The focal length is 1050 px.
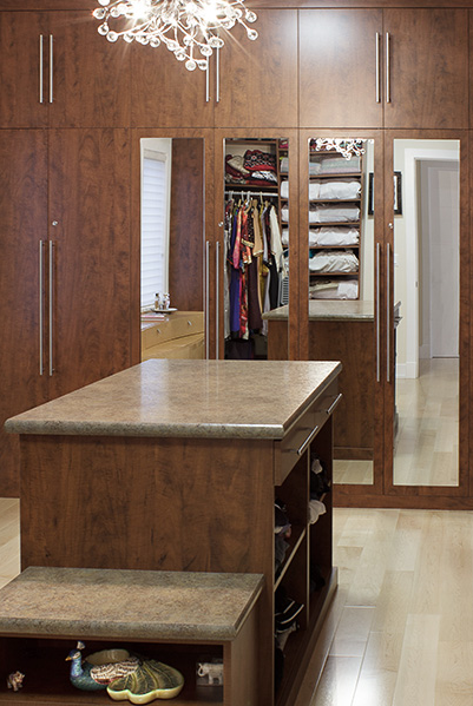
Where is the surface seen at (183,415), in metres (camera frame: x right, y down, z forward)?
(-0.14, 0.16, 2.72)

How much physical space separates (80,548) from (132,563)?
141 mm

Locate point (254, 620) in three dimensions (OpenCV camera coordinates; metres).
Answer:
(0.04, 0.67, 2.59)

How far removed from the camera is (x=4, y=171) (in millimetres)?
5415

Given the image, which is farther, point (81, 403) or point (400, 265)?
point (400, 265)

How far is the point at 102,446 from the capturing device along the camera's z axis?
265cm

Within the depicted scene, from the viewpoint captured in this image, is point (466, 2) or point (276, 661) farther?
point (466, 2)

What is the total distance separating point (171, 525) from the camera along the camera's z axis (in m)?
2.66

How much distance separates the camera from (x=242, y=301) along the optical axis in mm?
5296

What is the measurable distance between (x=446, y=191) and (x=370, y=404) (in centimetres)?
113

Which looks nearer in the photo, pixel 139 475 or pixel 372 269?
pixel 139 475

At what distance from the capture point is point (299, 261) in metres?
5.30

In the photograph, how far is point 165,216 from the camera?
17.4 ft

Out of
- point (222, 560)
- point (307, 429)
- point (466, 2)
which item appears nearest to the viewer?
point (222, 560)

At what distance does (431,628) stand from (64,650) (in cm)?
145

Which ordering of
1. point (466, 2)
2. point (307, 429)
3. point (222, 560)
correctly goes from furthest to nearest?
point (466, 2)
point (307, 429)
point (222, 560)

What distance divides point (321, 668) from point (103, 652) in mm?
981

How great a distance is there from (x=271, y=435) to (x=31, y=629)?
2.38ft

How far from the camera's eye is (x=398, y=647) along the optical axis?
3.42 metres

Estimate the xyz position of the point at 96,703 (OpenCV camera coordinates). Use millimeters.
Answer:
(-316, 789, 2335)

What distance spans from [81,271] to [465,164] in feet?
6.58

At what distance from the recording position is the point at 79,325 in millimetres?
5446

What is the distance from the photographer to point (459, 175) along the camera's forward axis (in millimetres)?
5246
